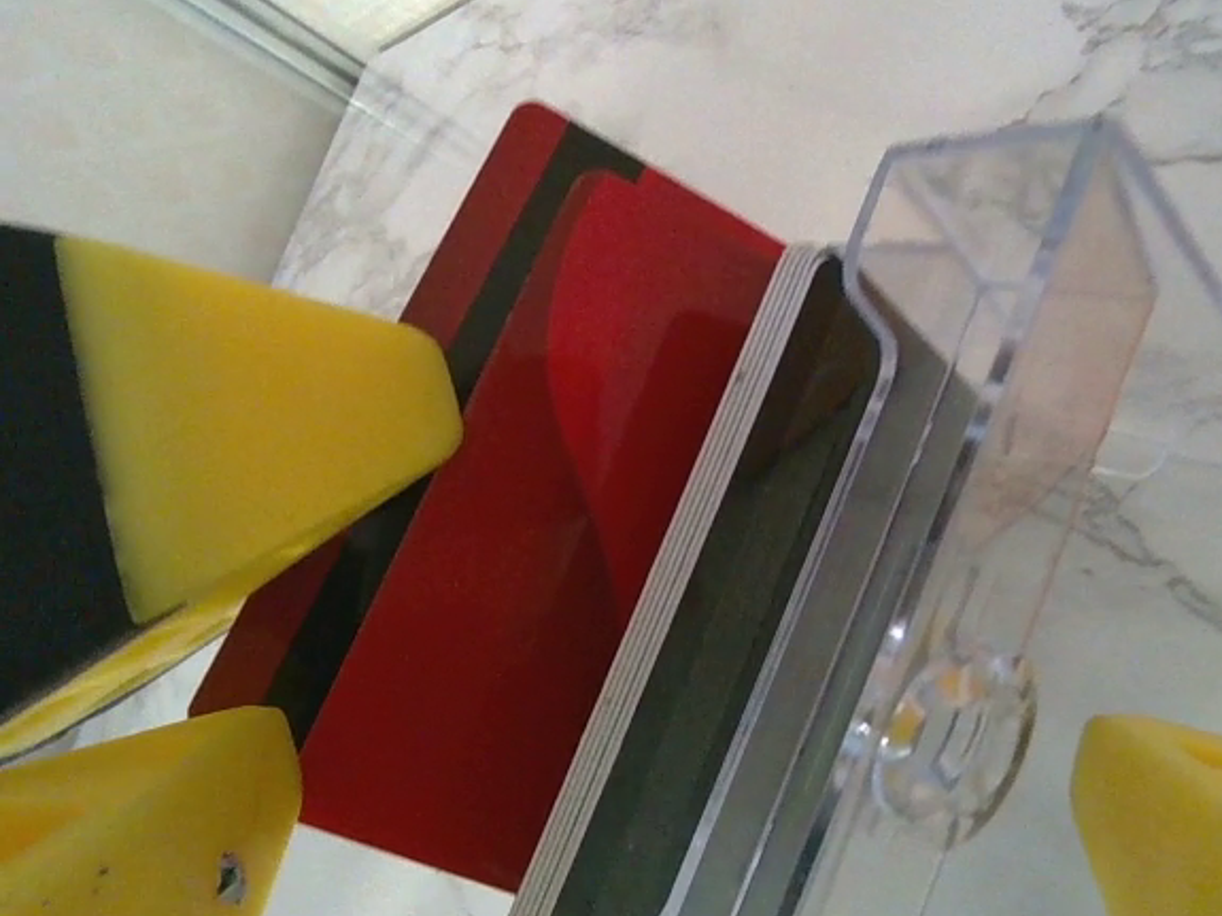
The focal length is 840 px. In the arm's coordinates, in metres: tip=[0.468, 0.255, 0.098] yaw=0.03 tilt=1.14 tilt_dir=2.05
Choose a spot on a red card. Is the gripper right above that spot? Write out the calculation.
Red card: pixel (532, 553)
Going straight down, the gripper lands at: (684, 754)
Gap right in the image ≈ -0.008 m
Gap up in the image ≈ 0.021 m
Image right, in the arm's axes = (cos(yaw), sin(yaw)) = (cos(0.03), sin(0.03)) = (1.000, 0.030)
Image up, in the arm's axes = (-sin(yaw), cos(yaw)) = (-0.030, 1.000)
Move = gap right × image right + gap up × image up = -0.008 × (1.000, 0.030) + 0.021 × (-0.030, 1.000) = (-0.009, 0.021) m
Goal = tip + move = (0.468, 0.255) + (-0.009, 0.021) = (0.459, 0.276) m
Distance to move = √((-0.009)² + 0.021²) = 0.023 m
Lined up (within 0.02 m)? 0.023 ≥ 0.02, so no
